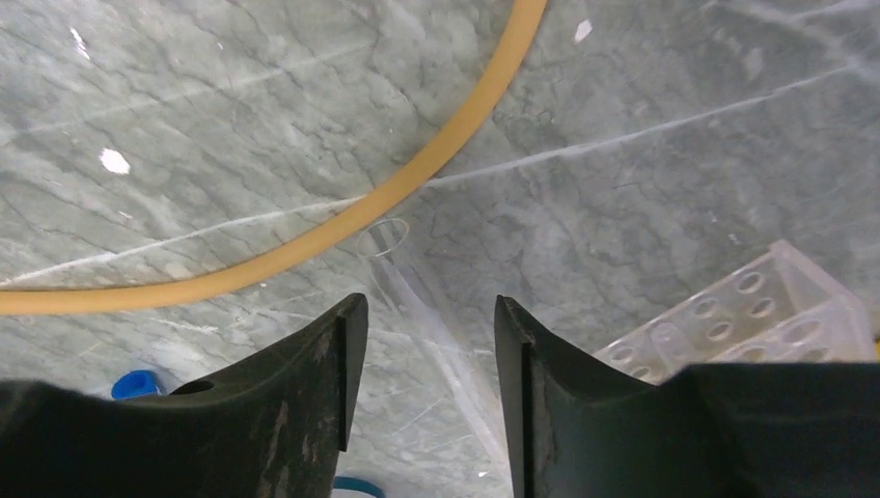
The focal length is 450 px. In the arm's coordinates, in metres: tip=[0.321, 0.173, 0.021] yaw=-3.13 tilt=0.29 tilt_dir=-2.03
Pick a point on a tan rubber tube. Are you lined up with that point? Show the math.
Tan rubber tube: at (175, 293)
Where the gripper would land: (427, 278)
Offset right in the picture ≈ -0.083 m
Offset up in the picture ≈ 0.005 m (measured in the arm's xy plane; from this camera angle, the point appears below the landing spot)
Picture right, in the arm's axes = (cos(yaw), sin(yaw)) = (cos(-3.13), sin(-3.13)) = (-1.000, -0.012)
Picture up, in the arm's axes = (-sin(yaw), cos(yaw)) = (0.012, -1.000)
Move = offset right × picture right + offset up × picture up = -0.083 × (-1.000, -0.012) + 0.005 × (0.012, -1.000) = (0.083, -0.004) m
New position = tip + move = (0.321, 0.173) + (0.083, -0.004) = (0.404, 0.169) m
Distance to move = √(0.083² + (-0.004)²) = 0.083 m
Lined up (within 0.02 m)? 0.083 ≥ 0.02, so no
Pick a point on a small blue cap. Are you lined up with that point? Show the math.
Small blue cap: at (138, 379)
Where the gripper would land: (427, 278)
Offset right in the picture ≈ -0.108 m
Offset up in the picture ≈ -0.034 m
Picture right, in the arm's axes = (cos(yaw), sin(yaw)) = (cos(-3.13), sin(-3.13)) = (-1.000, -0.012)
Picture up, in the arm's axes = (-sin(yaw), cos(yaw)) = (0.012, -1.000)
Move = offset right × picture right + offset up × picture up = -0.108 × (-1.000, -0.012) + (-0.034) × (0.012, -1.000) = (0.108, 0.035) m
New position = tip + move = (0.321, 0.173) + (0.108, 0.035) = (0.429, 0.208) m
Distance to move = √(0.108² + 0.035²) = 0.114 m
Lined up (within 0.02 m)? 0.114 ≥ 0.02, so no
